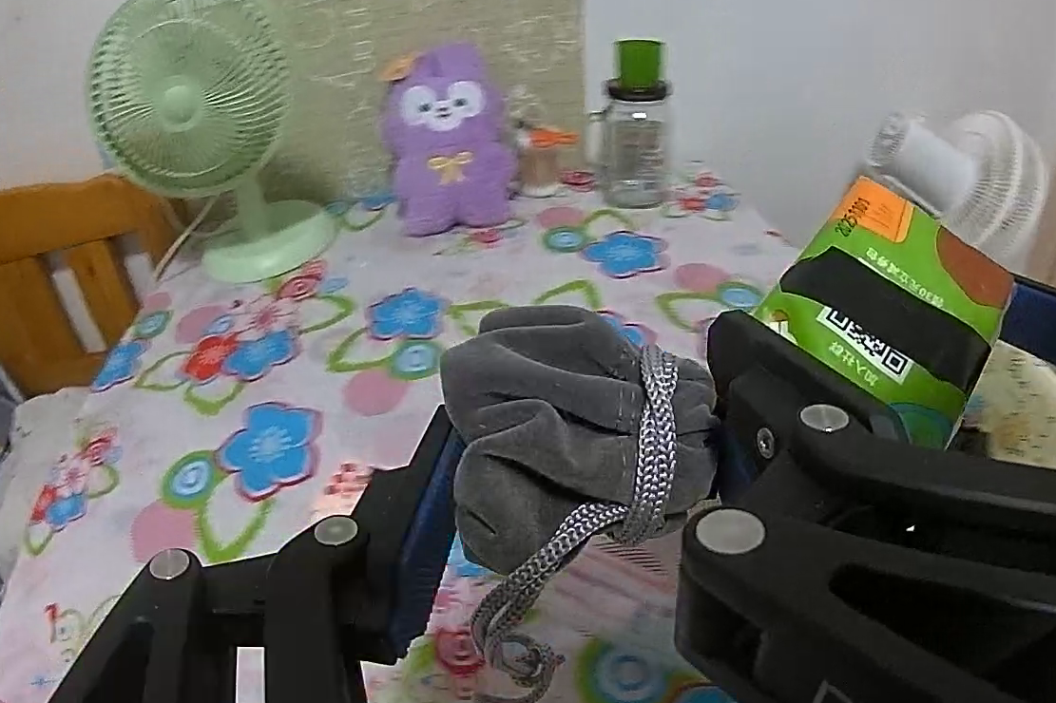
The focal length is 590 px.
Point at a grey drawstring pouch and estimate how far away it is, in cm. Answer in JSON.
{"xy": [586, 430], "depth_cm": 10.2}
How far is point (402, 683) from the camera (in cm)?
22.3
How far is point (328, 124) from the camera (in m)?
0.67
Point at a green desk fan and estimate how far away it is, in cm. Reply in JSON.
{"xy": [191, 62], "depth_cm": 39.1}
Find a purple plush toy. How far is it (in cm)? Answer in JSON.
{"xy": [444, 113], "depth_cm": 60.5}
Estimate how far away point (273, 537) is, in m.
0.29
